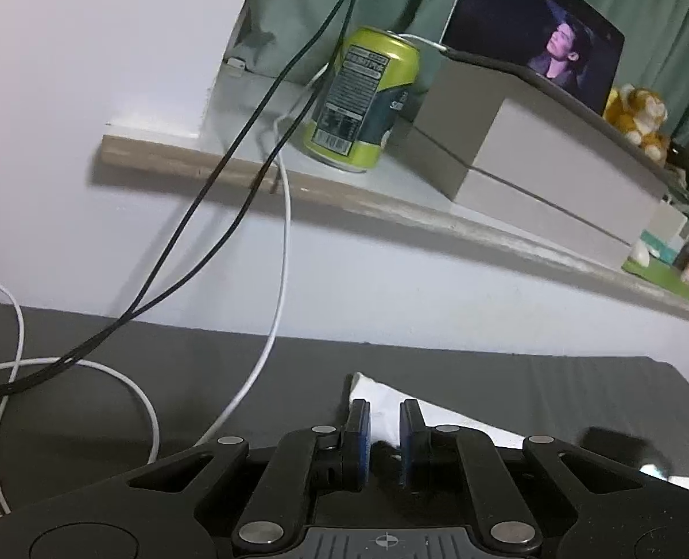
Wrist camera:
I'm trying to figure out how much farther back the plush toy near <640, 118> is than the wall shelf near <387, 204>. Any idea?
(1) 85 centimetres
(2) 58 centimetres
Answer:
(2)
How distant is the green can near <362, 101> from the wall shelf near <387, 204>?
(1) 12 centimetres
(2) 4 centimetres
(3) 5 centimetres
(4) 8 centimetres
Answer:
(4)
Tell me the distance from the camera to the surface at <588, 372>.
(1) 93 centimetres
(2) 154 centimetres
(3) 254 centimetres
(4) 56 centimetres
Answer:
(4)
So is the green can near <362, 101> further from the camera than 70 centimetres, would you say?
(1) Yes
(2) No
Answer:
(2)
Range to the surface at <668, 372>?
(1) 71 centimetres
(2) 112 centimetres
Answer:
(1)
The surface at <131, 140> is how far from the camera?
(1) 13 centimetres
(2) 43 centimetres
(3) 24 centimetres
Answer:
(3)
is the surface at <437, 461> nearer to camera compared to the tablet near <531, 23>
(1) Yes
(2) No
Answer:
(1)
